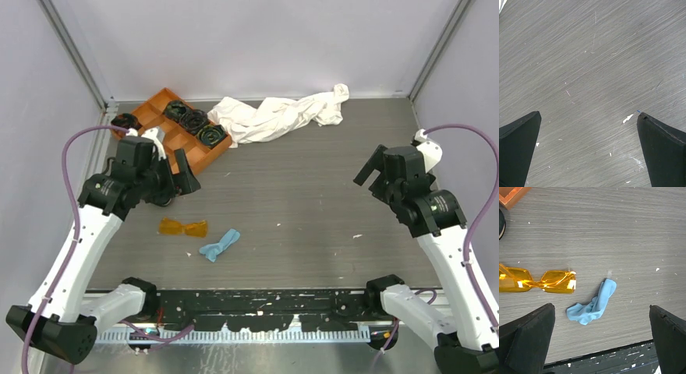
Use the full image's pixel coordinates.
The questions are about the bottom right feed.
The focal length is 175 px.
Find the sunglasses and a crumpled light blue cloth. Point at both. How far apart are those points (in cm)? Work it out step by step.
Sunglasses: pixel (518, 279), depth ≈ 31.0 cm
Crumpled light blue cloth: pixel (595, 304), depth ≈ 37.1 cm
Offset in the image plane ≈ 14.2 cm
Depth offset = 37.1 - 31.0 = 6.1 cm
Straight-line distance = √(offset in the image plane² + depth offset²) = √(14.2² + 6.1²) = 15.5 cm
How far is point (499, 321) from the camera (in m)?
0.322
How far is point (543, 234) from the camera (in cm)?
32.5
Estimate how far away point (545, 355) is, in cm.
12.5
